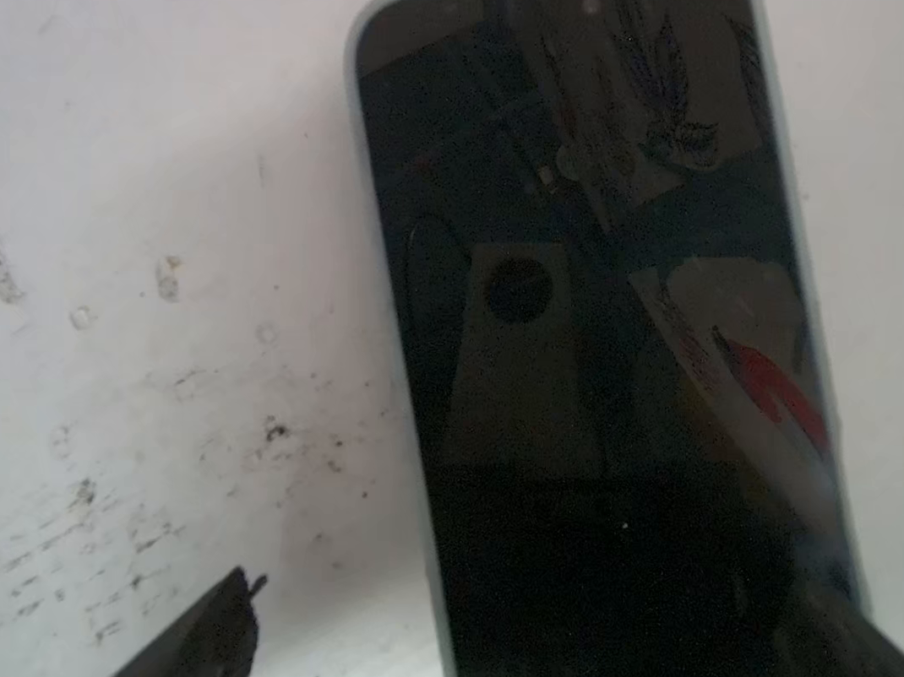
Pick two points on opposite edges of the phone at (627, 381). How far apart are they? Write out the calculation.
True span ≈ 7.2 cm
Edge pixels: (415, 415), (822, 350)
Apparent span = √((822 − 415)² + (415 − 350)²) = 412 px
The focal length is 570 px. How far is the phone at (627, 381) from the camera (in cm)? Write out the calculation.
Depth = focal length × true span ÷ apparent span = 570 × 7.2 ÷ 412 = 10.0 cm
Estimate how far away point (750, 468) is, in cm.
10.0
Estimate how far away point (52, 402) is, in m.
0.11
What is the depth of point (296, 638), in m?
0.11
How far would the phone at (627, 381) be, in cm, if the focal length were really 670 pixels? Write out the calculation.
Depth = focal length × true span ÷ apparent span = 670 × 7.2 ÷ 412 = 11.7 cm
